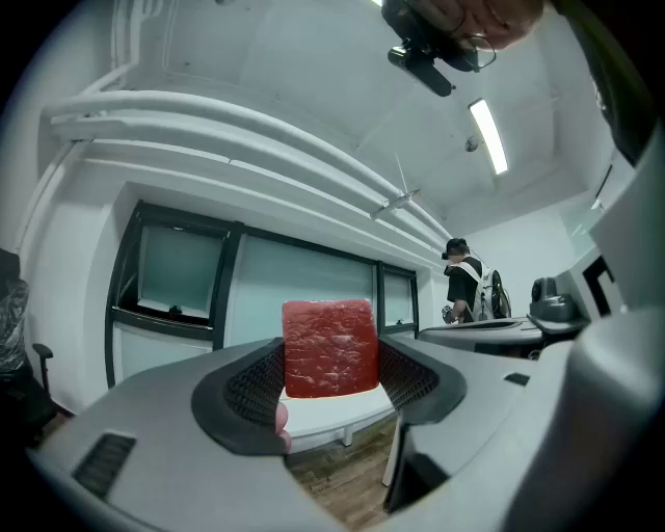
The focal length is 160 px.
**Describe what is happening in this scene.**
A gripper with dark textured pads holds a red block with a wrinkled, shiny surface in a white room. Behind it are dark-framed windows and pipes running along the wall and ceiling. One person with a backpack stands in the background, and part of another person's head shows at the top.

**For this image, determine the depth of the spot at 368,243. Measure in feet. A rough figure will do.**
Approx. 5 feet.

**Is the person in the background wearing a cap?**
Yes, a dark cap.

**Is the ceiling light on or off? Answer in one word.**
On

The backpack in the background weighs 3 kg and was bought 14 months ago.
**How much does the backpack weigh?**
3 kg

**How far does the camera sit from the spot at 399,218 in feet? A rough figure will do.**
Approx. 5 feet.

